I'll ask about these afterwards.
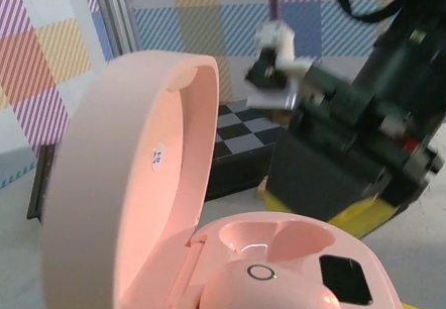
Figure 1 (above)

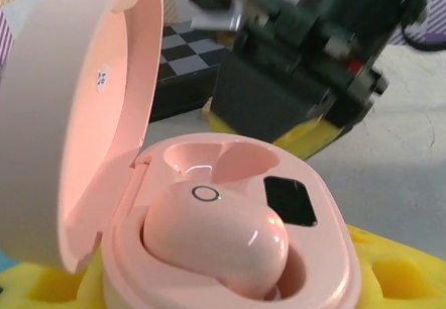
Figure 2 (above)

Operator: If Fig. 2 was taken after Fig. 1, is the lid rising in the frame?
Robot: yes
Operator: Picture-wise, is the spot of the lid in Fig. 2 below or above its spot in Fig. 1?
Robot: above
